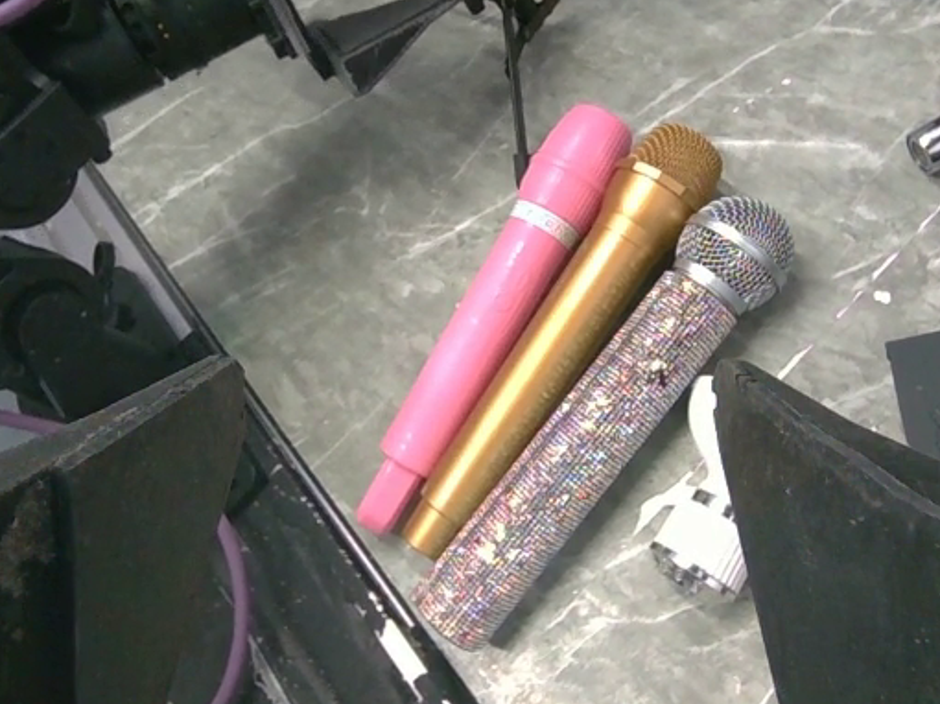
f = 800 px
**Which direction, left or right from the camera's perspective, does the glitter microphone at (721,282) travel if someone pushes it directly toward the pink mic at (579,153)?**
left

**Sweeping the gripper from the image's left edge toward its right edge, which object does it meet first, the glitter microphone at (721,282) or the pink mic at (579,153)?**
the pink mic

